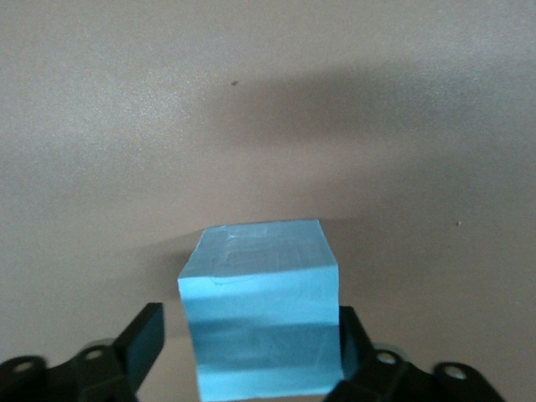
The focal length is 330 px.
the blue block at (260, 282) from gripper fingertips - 60 millimetres
